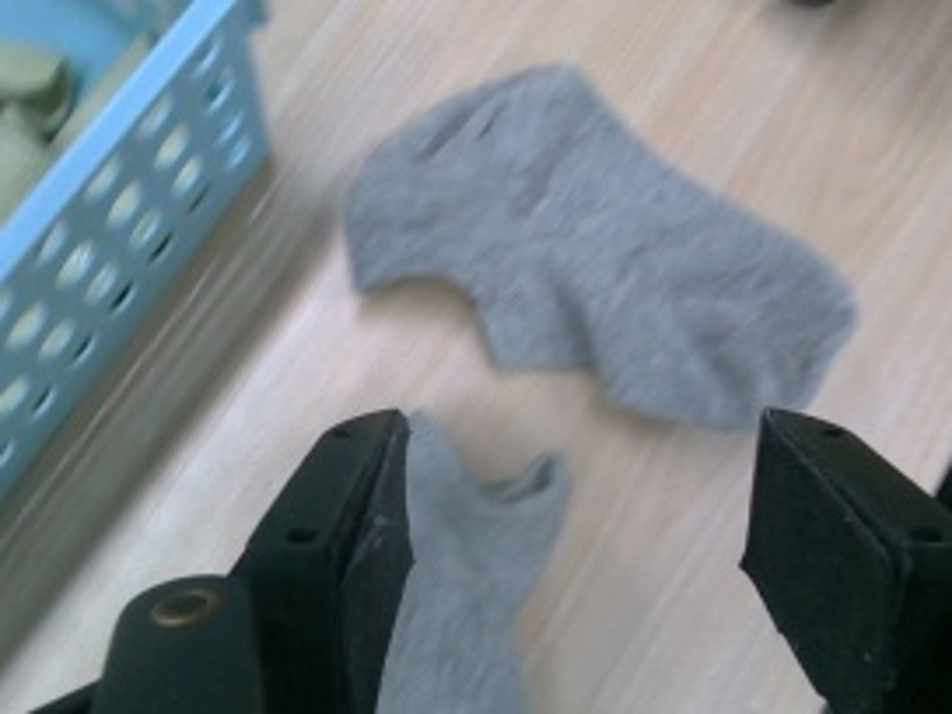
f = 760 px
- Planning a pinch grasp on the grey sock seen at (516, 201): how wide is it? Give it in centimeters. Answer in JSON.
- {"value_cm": 7.3}
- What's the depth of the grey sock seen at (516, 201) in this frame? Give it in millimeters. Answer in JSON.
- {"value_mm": 220}
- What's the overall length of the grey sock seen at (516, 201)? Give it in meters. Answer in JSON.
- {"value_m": 0.147}
